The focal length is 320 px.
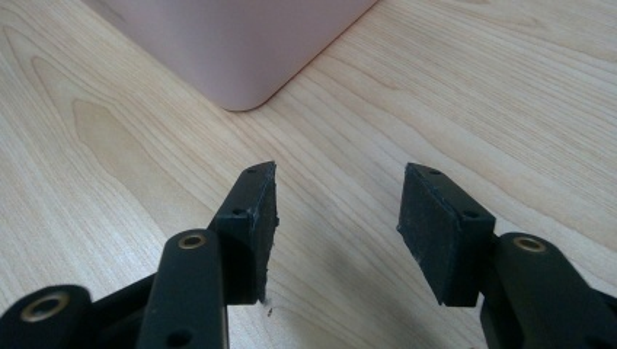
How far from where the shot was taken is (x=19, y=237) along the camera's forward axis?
157mm

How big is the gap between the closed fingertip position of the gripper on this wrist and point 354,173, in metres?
0.048

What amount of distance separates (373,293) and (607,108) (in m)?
0.155

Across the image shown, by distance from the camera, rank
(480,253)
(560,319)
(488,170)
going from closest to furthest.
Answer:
(560,319) < (480,253) < (488,170)

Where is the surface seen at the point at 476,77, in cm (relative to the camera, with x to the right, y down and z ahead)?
(9.5, -5.5, 17.8)

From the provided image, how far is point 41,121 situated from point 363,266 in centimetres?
20.6

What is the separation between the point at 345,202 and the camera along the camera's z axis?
15.2cm

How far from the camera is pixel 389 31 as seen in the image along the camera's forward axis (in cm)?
19.9

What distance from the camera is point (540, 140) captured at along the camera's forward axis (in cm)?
15.7

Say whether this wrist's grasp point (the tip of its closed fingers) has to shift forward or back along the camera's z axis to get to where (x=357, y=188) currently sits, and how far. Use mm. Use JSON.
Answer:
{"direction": "forward", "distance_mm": 42}

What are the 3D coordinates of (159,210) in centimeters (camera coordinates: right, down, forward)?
(-7.4, 1.8, 15.8)

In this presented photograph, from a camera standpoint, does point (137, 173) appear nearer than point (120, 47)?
Yes

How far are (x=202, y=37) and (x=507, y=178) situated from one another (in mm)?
153

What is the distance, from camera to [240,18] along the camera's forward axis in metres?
0.134

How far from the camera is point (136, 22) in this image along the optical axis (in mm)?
157

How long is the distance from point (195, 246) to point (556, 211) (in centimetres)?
15.5

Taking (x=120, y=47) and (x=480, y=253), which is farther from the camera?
(x=120, y=47)

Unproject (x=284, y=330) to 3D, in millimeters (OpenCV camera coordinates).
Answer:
(-10, 64, 129)

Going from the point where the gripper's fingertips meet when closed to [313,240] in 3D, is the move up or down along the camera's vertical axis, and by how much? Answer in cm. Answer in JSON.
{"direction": "down", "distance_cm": 2.4}

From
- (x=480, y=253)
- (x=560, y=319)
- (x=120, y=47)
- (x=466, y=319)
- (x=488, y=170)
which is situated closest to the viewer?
(x=560, y=319)

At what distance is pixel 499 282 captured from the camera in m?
0.063

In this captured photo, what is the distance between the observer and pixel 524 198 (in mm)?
145

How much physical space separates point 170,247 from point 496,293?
0.068 m

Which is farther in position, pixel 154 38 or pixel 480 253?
pixel 154 38

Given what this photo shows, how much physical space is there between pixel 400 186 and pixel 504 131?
0.063 metres

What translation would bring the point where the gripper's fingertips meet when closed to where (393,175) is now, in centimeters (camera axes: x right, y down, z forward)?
(3.3, -0.6, 4.4)

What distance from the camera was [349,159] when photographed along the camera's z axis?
16.2cm
